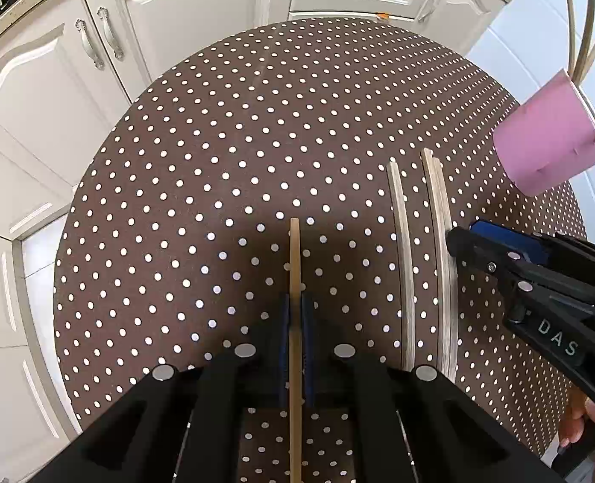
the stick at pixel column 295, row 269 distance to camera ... 12.2 centimeters.
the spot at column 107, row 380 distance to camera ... 9.7 centimeters.
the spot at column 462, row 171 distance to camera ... 15.8 centimeters.
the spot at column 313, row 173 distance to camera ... 13.9 centimeters.
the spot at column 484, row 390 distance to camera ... 12.3 centimeters.
